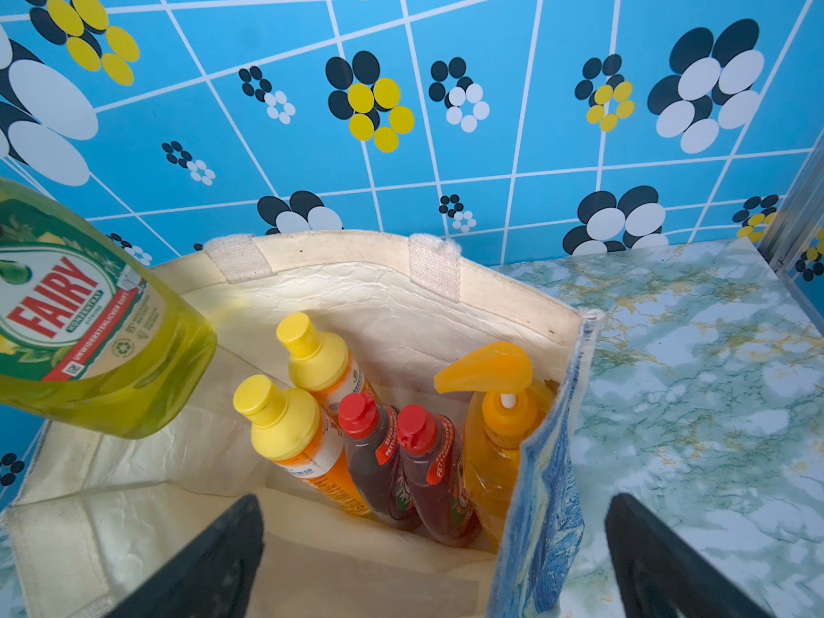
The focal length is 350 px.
Is the big orange pump bottle at (497, 420) leftwards compared to the claw? True or false?
Answer:
False.
Quick check: fingertips to the big orange pump bottle at (497, 420), along the approach axis, how far? Measure in centimetres. Reply in plain English.
Answer:
Looking down the gripper's axis, the fingertips are behind the big orange pump bottle at (497, 420) by 11.0 centimeters.
Suppose you drive the end effector forward by 4.9 centimeters. Would you still come up short of the olive-green dish soap bottle at (51, 332)? True or false?
Answer:
True.
How far off is the cream shopping bag at (337, 275) from whoever took this picture? Measure in centimetres. Reply in plain English.
Answer:
The camera is separated from the cream shopping bag at (337, 275) by 27.5 centimeters.
In the left-right direction, how far is the olive-green dish soap bottle at (51, 332) from the fingers? Measure in centimetres. Reply in plain English.
Answer:
The TCP must translate sideways to align with the olive-green dish soap bottle at (51, 332), by 18.4 centimeters left.
In this wrist-cam shot, is the cream shopping bag at (337, 275) on the left or the right side of the fingers? Reply in plain English.
Answer:
To grasp the cream shopping bag at (337, 275), the jaws have to slide left.
